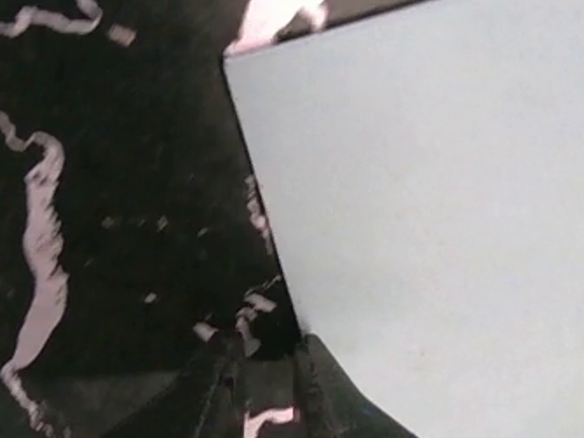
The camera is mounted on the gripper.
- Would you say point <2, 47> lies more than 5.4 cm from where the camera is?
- yes
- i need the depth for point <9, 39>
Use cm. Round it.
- Its depth is about 11 cm.
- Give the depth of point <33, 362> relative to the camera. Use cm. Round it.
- Roughly 14 cm.
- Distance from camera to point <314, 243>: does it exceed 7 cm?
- yes
